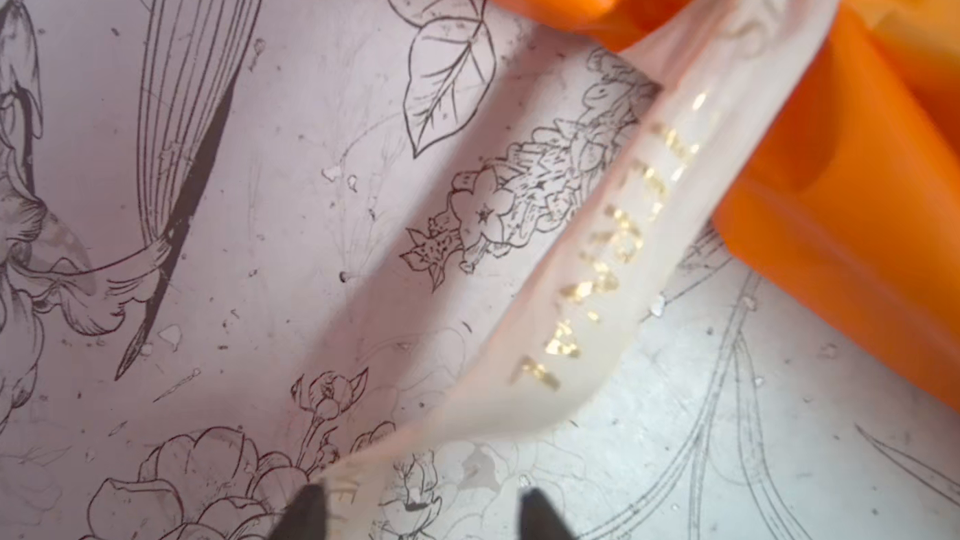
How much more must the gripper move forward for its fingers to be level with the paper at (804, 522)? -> 2.1 centimeters
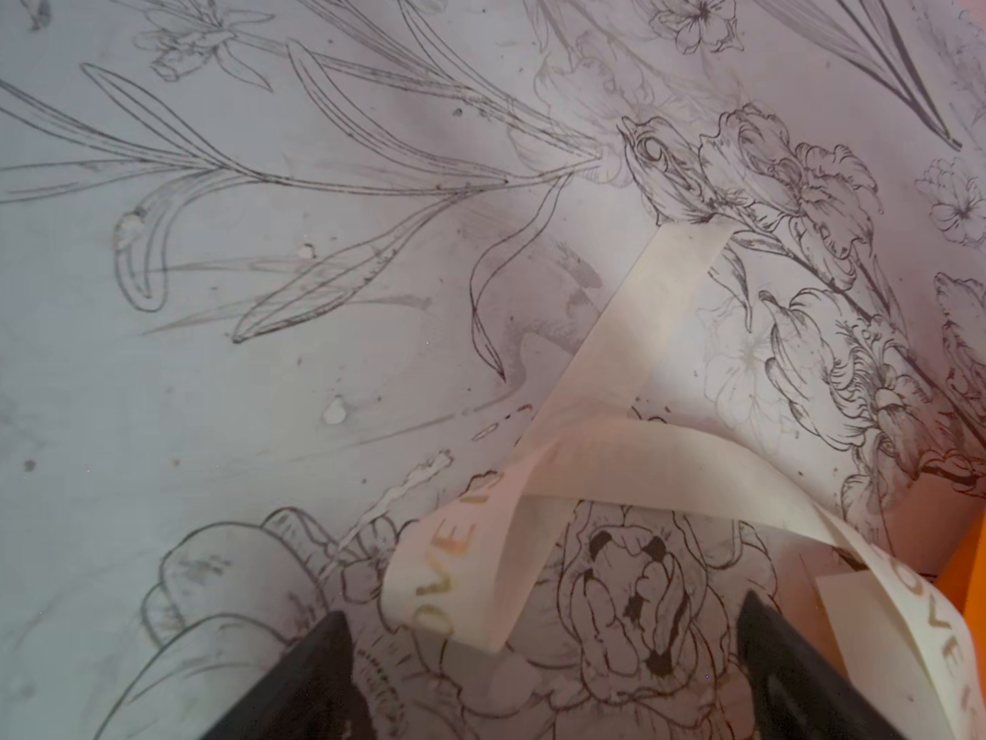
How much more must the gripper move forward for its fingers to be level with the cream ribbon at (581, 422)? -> 6.3 centimeters
